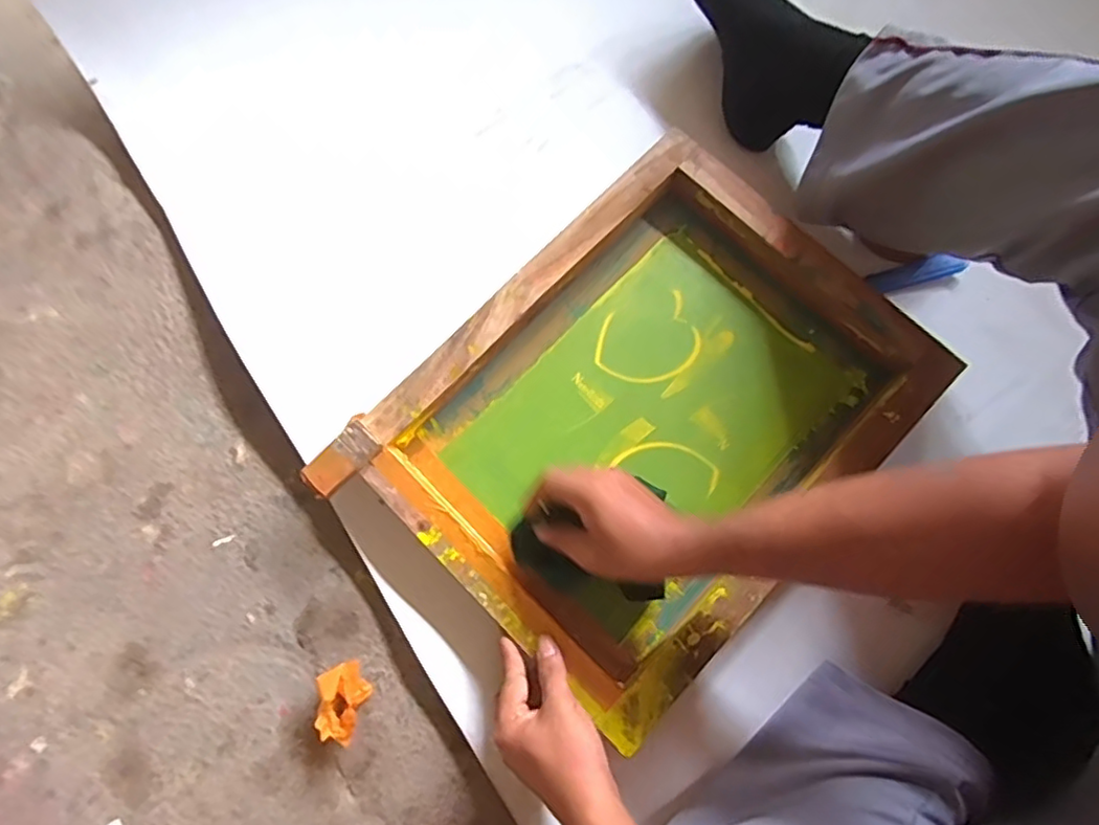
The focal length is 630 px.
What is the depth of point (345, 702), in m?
0.564
